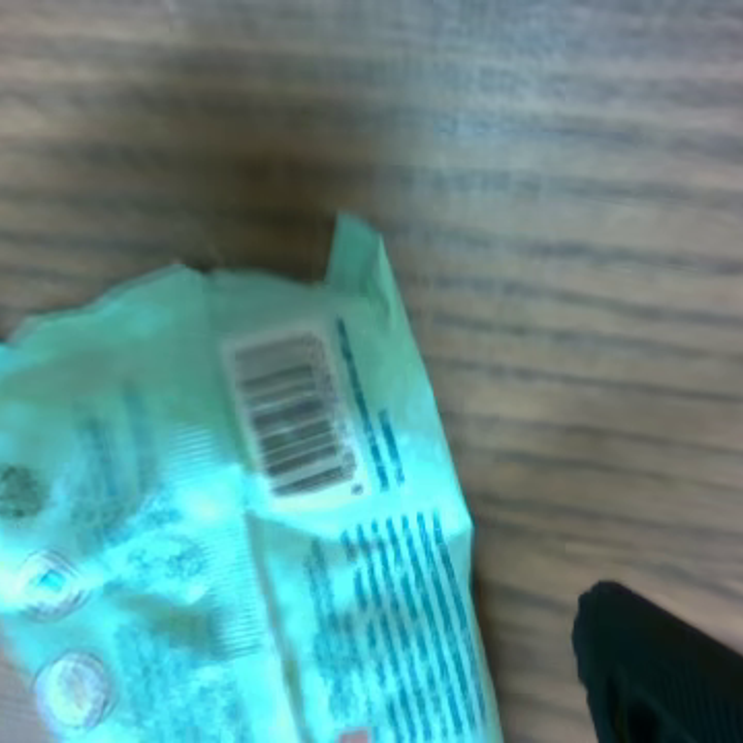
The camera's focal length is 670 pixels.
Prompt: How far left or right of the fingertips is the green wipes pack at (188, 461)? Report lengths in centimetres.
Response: left: 1.6

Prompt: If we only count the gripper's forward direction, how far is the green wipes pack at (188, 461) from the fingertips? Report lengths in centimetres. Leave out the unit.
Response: 1.4

